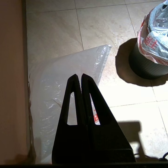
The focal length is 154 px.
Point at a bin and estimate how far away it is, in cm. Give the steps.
Pixel: (142, 66)
Edges: (129, 53), (163, 75)
Span in the image = sqrt((163 - 129)^2 + (75 - 53)^2) = 40 px
Real span ≈ 18.6 cm
Distance from the camera = focal length * real span / span in the image = 154 * 18.6 / 40 = 71.6 cm
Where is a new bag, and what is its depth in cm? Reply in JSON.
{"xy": [59, 93], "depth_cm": 48.0}
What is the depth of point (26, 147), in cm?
55.5
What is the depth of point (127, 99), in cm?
73.1
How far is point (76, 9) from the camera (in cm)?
94.9
